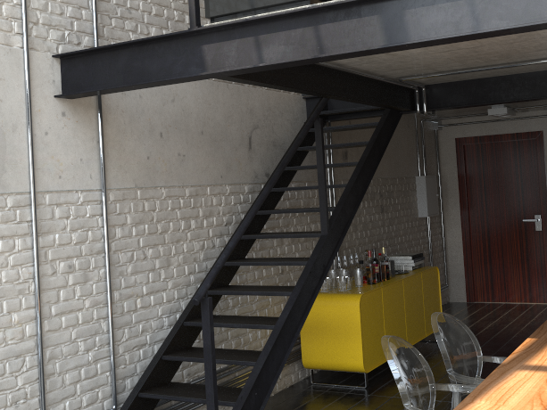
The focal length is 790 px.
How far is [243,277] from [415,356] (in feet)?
8.20

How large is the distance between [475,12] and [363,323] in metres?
3.67

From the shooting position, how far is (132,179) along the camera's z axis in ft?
16.4

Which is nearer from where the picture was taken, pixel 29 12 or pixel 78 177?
pixel 29 12

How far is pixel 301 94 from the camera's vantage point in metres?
7.21

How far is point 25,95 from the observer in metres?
4.20

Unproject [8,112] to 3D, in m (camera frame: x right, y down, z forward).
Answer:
(-1.40, -0.49, 4.10)

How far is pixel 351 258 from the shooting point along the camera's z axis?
294 inches

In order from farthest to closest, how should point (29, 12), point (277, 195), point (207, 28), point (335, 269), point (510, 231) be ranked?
point (510, 231) → point (335, 269) → point (277, 195) → point (29, 12) → point (207, 28)

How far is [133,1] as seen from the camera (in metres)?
5.08

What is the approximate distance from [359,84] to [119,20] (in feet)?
5.88

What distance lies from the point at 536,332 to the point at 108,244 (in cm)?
258

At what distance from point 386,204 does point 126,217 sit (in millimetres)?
4645

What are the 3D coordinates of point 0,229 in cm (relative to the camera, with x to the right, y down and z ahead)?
(-141, 13, 403)

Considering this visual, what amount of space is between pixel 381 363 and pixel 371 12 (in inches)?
157

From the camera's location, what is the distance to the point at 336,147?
6.40m

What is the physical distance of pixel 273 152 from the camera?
6673mm

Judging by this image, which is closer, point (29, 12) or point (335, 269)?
point (29, 12)

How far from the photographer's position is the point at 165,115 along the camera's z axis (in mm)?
5333

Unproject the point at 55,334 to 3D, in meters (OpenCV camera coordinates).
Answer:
(-1.20, 0.71, 4.36)

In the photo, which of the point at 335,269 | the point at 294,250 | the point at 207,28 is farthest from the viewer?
the point at 335,269

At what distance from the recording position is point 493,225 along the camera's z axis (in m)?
10.6

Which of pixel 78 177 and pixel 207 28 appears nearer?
pixel 207 28
